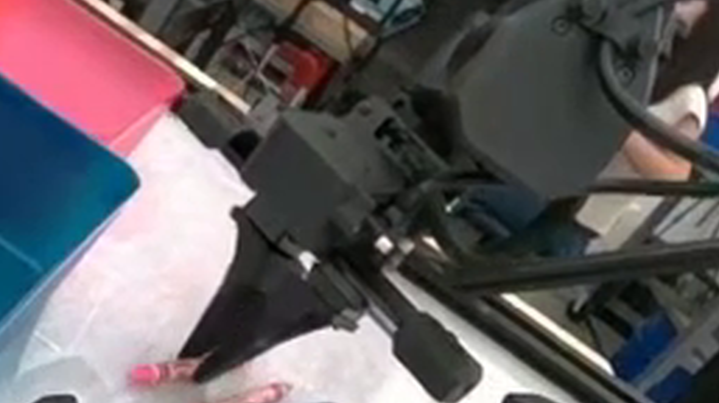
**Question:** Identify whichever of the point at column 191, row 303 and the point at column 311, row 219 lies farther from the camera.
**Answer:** the point at column 191, row 303

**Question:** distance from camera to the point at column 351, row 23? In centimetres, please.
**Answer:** 237.5 centimetres

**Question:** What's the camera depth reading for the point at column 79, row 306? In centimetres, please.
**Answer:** 42.6 centimetres

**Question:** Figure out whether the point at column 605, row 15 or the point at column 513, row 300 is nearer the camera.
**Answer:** the point at column 605, row 15

